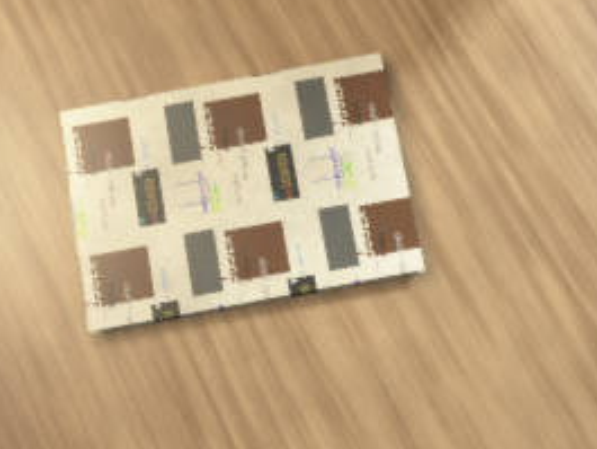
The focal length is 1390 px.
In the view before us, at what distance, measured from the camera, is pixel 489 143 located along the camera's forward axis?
2.615 feet

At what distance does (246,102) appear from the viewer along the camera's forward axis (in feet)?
2.622

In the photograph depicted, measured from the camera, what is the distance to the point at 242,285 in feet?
2.547

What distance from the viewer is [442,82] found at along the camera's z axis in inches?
31.76

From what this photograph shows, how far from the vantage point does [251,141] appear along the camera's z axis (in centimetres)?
79.4

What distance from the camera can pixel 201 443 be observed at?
30.30 inches

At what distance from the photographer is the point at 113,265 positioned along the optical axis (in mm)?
783

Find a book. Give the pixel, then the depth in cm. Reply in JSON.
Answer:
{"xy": [237, 192], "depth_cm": 78.8}

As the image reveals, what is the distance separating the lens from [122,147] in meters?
0.797
